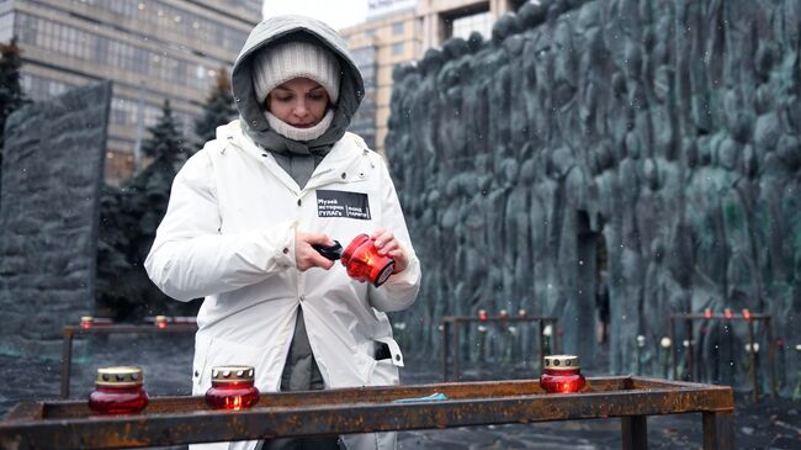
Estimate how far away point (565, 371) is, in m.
1.610
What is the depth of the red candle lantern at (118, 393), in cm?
133.8
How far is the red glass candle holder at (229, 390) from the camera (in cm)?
141.1
